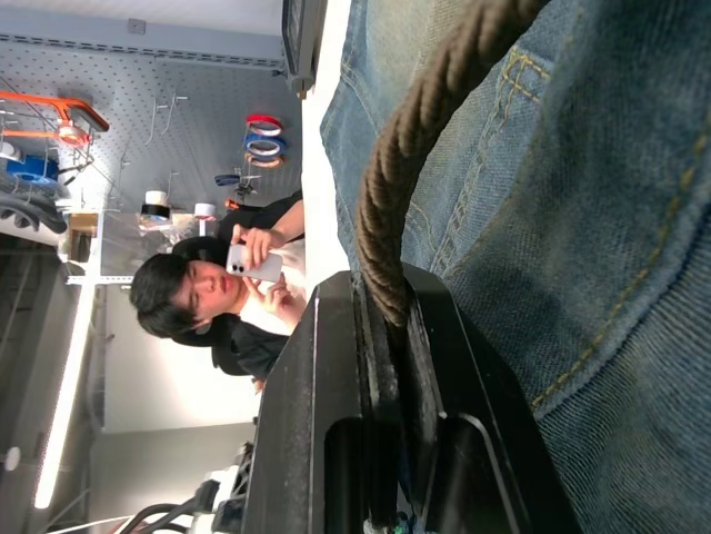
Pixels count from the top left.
What's the camera depth reading for the surface at (680, 258)?
a: 96 millimetres
b: 63 millimetres
c: 147 millimetres
d: 41 millimetres
b
Please report the distance between the lens and the surface at (417, 468).
a: 63 millimetres
b: 37 millimetres
a
Tell me the distance from the viewpoint to the surface at (398, 172).
a: 32 millimetres
b: 67 millimetres
c: 15 millimetres
b
Which is at less depth: the surface at (348, 122) or the surface at (521, 343)?
a: the surface at (521, 343)
b: the surface at (348, 122)
a
Checking: how far is the surface at (658, 490) from my camera right now?
a: 115 millimetres
b: 196 millimetres
c: 39 millimetres
d: 67 millimetres
d
If you measured straight from the surface at (658, 490) to the surface at (484, 376) with a ruler, what would you get?
a: 69 millimetres
b: 35 millimetres
b
In this picture, how far from the camera is the surface at (484, 376)?
a: 62 millimetres
b: 10 millimetres
c: 18 millimetres
d: 34 millimetres
a
